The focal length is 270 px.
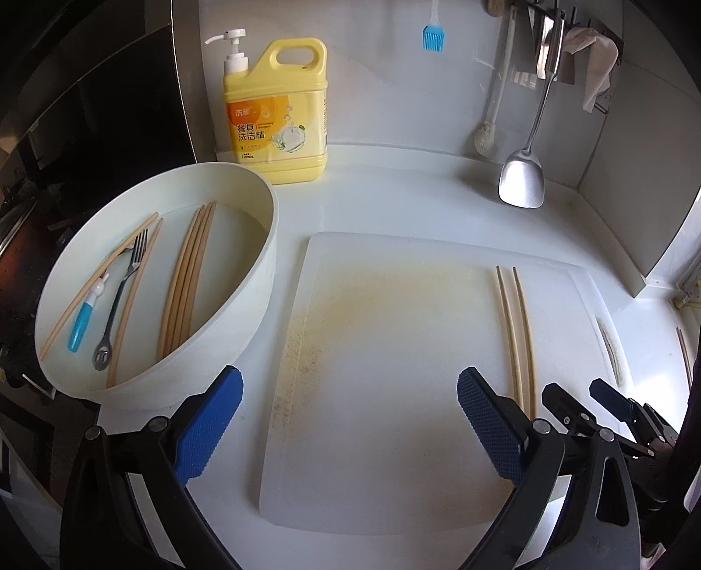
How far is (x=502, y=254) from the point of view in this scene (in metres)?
0.276

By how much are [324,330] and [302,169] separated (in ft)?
0.833

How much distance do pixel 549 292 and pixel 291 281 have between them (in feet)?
0.924

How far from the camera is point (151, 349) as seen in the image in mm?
175

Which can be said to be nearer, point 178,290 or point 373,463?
point 373,463

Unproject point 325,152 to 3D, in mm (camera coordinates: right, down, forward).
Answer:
(-37, -201, 347)

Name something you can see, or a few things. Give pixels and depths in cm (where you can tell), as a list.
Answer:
- yellow dish-soap jug (277, 109): 27.2 cm
- blue silicone brush (433, 37)
- dark fork (120, 293): 20.3 cm
- white brush (486, 135): 34.7 cm
- white cutting board (385, 394): 17.9 cm
- metal spatula (524, 175): 33.0 cm

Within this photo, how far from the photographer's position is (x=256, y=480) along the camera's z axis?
14.0cm

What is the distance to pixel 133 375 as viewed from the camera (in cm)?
15.8

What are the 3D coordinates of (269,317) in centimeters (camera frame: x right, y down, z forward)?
(-7.0, 2.1, 22.5)

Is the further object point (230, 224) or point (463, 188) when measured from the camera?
point (463, 188)

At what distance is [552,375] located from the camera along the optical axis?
183mm

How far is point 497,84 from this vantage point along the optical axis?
11.01 inches

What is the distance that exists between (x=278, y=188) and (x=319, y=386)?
0.297m

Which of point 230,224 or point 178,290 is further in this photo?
point 230,224

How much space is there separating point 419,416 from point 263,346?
0.431 feet

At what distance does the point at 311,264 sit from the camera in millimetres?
254

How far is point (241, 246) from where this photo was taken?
251mm
